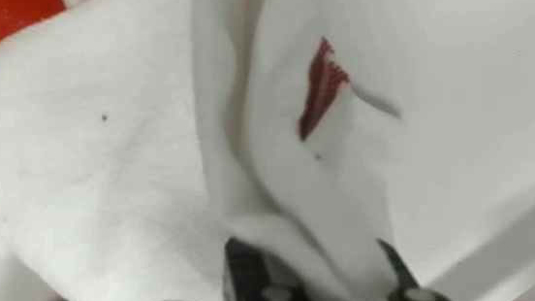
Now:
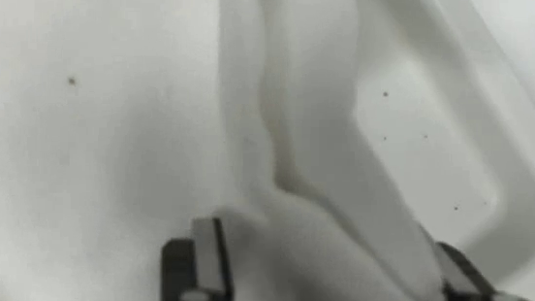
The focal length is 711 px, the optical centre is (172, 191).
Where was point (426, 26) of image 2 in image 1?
out of view
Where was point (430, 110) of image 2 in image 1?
out of view
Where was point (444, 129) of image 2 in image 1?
out of view
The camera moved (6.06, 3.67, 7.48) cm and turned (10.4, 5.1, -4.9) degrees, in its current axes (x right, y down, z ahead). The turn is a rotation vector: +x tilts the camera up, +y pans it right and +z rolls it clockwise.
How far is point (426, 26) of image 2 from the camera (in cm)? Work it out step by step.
In image 1: out of view, so can't triangulate
Depth by eye ~ 22.3 cm
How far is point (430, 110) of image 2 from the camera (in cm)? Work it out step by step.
In image 1: out of view, so can't triangulate
Depth by eye ~ 24.4 cm
